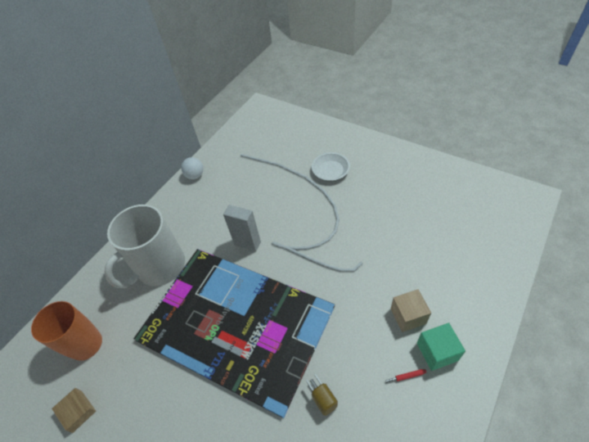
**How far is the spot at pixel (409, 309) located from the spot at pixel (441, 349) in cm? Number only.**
6.3

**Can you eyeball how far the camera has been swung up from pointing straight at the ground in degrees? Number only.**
37

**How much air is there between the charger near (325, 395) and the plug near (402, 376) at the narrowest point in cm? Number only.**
6.8

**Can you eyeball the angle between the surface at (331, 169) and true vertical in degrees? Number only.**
90

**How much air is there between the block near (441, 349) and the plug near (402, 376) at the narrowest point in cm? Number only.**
0.7

